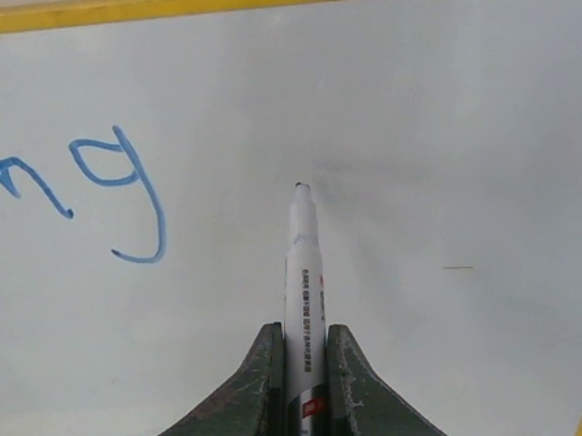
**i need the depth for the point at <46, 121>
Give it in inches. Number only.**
7.5

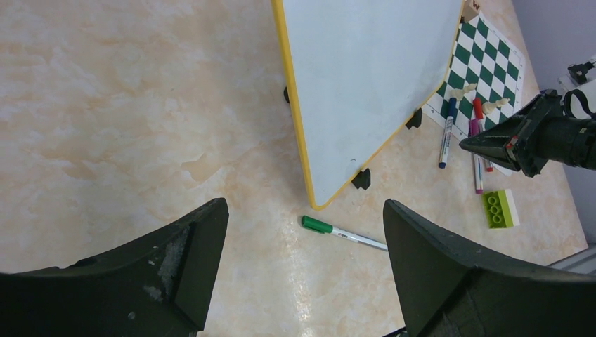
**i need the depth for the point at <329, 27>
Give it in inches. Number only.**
9.4

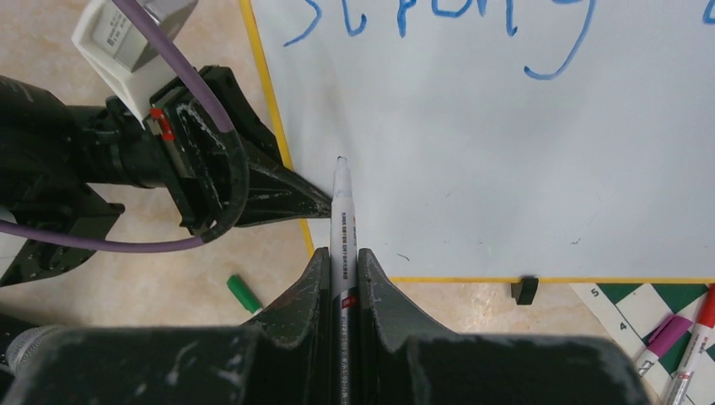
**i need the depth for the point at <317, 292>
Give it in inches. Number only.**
3.6

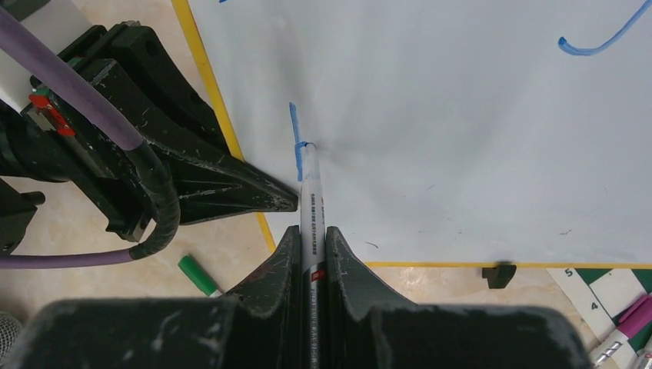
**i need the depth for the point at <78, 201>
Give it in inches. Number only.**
12.1

